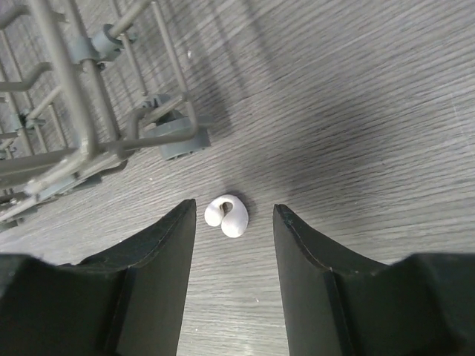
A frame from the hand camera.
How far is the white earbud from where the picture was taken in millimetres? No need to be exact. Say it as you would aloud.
One hundred sixty-five millimetres
